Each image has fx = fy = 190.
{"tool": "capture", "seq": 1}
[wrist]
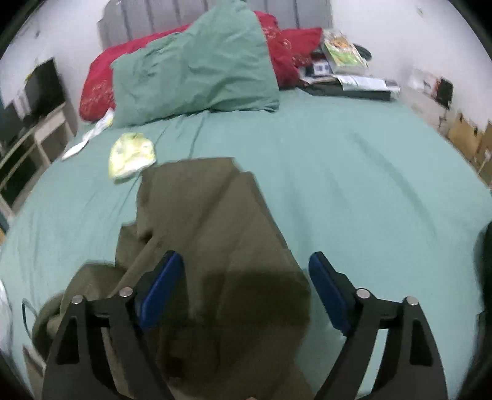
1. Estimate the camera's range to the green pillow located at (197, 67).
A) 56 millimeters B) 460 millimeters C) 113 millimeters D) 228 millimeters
B)
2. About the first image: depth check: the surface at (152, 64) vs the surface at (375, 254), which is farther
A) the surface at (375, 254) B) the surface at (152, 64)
B)
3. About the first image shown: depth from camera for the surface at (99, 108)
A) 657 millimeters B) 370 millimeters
A)
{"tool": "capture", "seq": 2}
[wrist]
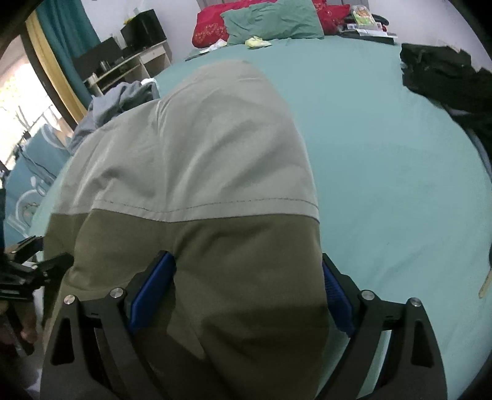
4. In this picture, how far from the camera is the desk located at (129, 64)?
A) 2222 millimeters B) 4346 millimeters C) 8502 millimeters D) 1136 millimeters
D)
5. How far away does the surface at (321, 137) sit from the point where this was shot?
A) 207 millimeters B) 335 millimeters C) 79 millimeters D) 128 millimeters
A)
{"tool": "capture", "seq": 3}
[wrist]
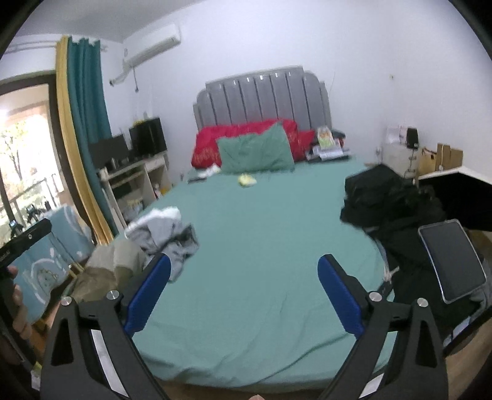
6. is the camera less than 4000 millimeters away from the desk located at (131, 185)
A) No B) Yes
B)
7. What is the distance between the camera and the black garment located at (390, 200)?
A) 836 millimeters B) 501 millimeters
B)
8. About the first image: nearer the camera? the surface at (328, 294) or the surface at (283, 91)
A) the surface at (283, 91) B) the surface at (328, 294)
B)
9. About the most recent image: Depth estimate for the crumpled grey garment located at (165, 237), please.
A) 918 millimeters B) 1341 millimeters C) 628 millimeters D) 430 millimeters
C)
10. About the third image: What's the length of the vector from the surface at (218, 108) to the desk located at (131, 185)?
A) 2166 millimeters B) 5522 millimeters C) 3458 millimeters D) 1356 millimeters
D)
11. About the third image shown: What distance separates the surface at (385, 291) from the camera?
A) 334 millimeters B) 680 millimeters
A)
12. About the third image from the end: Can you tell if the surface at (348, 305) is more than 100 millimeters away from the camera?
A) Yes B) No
B)
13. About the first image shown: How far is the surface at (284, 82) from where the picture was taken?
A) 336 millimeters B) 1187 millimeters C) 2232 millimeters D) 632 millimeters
D)
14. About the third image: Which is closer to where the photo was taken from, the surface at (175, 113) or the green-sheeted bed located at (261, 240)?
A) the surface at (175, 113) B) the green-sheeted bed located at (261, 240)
B)
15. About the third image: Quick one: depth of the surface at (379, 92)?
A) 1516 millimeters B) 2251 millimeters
A)
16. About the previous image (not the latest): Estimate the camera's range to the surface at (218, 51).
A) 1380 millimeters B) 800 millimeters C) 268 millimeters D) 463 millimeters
B)
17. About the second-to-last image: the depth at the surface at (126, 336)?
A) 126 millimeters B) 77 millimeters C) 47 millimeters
C)
